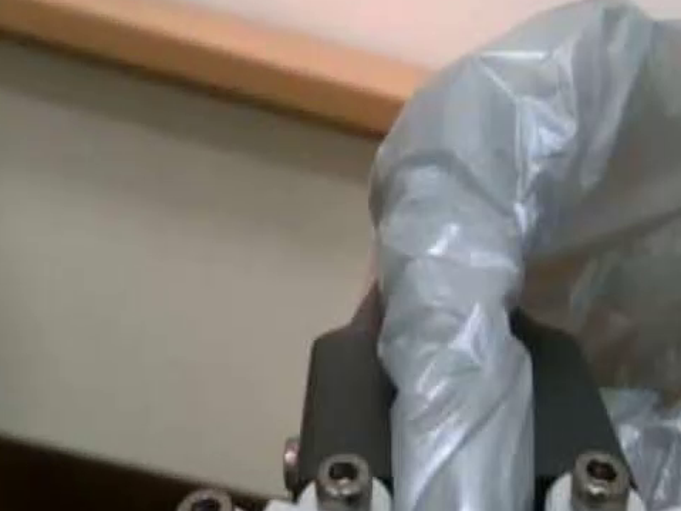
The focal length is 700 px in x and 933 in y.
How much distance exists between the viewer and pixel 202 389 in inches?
13.41

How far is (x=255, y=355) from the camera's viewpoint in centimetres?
33.7

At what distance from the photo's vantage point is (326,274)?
32.8 centimetres

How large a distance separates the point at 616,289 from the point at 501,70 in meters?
0.06

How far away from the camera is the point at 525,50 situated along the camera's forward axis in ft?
0.41

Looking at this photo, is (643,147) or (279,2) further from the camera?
(279,2)

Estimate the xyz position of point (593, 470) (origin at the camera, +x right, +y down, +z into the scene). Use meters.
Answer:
(0.036, 0.023, 0.096)

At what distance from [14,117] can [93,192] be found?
1.60 inches

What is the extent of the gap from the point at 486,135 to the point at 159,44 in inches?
8.17

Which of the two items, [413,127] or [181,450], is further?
[181,450]

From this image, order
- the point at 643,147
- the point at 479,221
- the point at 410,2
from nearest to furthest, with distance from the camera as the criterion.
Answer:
the point at 479,221 < the point at 643,147 < the point at 410,2

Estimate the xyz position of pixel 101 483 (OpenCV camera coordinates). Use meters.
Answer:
(-0.234, 0.168, 0.688)

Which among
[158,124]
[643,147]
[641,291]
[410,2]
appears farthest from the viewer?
[410,2]

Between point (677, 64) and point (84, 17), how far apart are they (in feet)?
0.78

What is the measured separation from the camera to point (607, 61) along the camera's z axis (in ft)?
0.41

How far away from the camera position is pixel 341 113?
29.9cm

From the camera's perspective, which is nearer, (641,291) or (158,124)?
(641,291)

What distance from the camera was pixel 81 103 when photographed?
12.42 inches

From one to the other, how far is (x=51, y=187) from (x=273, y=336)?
0.11 meters

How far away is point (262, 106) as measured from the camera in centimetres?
31.0

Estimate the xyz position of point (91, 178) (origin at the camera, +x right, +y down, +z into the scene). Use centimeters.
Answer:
(-11.2, -2.6, 32.3)

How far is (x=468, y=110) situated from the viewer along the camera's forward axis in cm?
12.1

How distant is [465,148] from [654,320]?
7.2 centimetres
